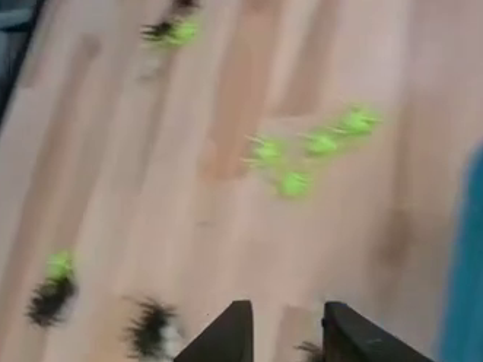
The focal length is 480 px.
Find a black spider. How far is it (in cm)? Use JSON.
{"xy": [56, 292], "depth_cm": 35.6}
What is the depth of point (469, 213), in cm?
20.4
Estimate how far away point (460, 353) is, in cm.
22.2
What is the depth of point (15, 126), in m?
0.443
